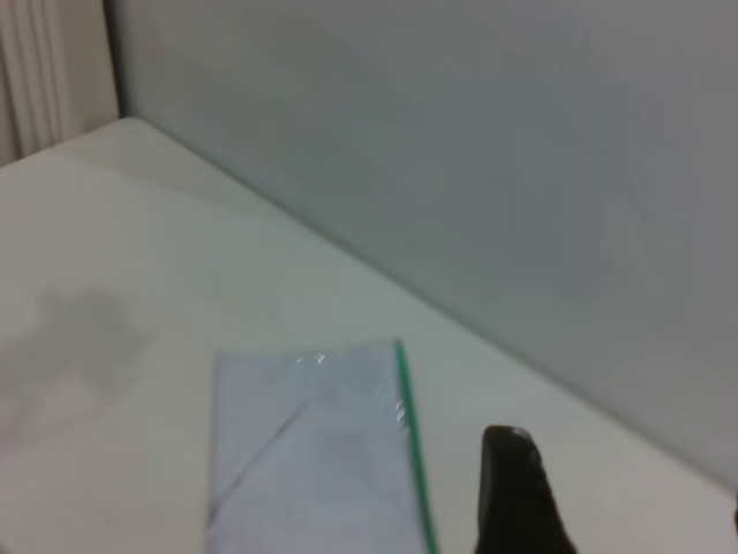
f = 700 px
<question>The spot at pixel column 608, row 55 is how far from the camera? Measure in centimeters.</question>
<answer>It's about 63.8 cm away.</answer>
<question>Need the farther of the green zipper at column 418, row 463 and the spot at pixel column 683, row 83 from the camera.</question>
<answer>I think the green zipper at column 418, row 463.</answer>
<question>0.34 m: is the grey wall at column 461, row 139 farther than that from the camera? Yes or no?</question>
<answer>yes</answer>
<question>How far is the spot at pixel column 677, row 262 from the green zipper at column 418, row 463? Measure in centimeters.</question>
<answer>Somewhere around 34.8 cm.</answer>
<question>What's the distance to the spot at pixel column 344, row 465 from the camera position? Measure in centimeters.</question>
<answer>77.7 cm or so.</answer>
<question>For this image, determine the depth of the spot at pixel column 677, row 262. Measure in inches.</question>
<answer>Roughly 27.7 in from the viewpoint.</answer>
